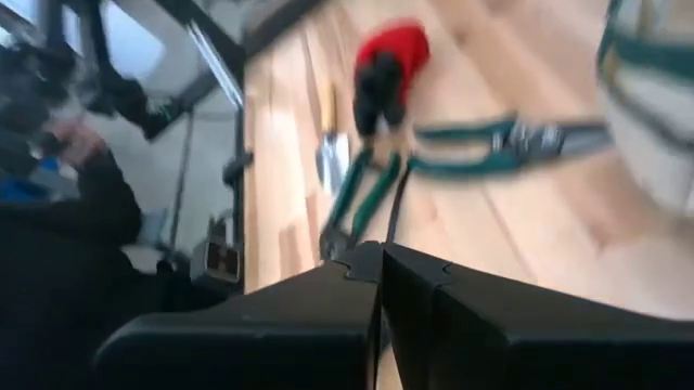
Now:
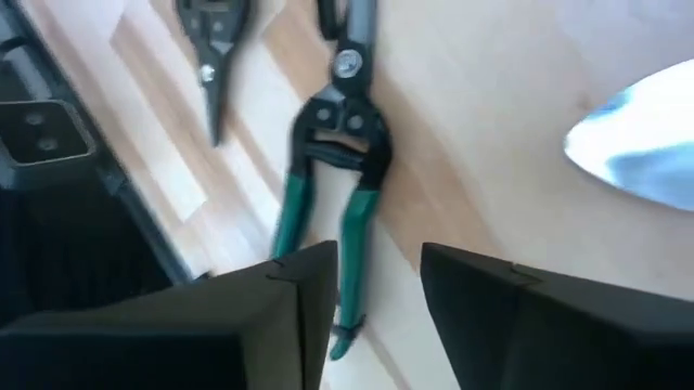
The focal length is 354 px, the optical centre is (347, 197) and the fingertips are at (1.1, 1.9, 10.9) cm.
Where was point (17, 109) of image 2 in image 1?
[218, 246]
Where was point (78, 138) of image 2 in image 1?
[234, 270]
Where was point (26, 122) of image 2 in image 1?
[218, 252]
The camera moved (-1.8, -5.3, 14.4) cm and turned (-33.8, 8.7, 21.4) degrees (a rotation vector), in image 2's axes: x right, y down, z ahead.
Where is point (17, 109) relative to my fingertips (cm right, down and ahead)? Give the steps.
Same point in image 1: (218, 246)
Lens distortion: small
Corrected for the turn = (218, 246) rotated by (33.8, -8.7, -21.4) degrees = (132, 91)
Shift in x = 132 - 17 = 115 px
Pixels from centre = 132 - 347 = -215 px
Depth = (focal length * move right - pixels from centre * move ahead) / shift = (354 * (-1.8) - (-215) * 14.4) / 115 = (-637.2 - (-3096)) / 115 = 2458.8 / 115 = 21.4 cm
Right of the camera ≈ -20.2 cm
Down from the camera ≈ -5.4 cm
From the fingertips = (right, down, depth) - fingertips = (-20.2, -5.4, 21.4) - (1.1, 1.9, 10.9) = (-21.3, -7.3, 10.5) cm
Between the fingers? no
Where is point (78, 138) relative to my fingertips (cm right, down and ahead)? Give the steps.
Same point in image 1: (234, 270)
Lens distortion: small
Corrected for the turn = (234, 270) rotated by (33.8, -8.7, -21.4) degrees = (165, 108)
Shift in x = 165 - 78 = 87 px
Pixels from centre = 165 - 347 = -182 px
Depth = (focal length * move right - pixels from centre * move ahead) / shift = (354 * (-1.8) - (-182) * 14.4) / 87 = (-637.2 - (-2620.8)) / 87 = 1983.6 / 87 = 22.8 cm
Right of the camera ≈ -17.6 cm
Down from the camera ≈ -3.9 cm
From the fingertips = (right, down, depth) - fingertips = (-17.6, -3.9, 22.8) - (1.1, 1.9, 10.9) = (-18.7, -5.8, 11.9) cm
Between the fingers? no
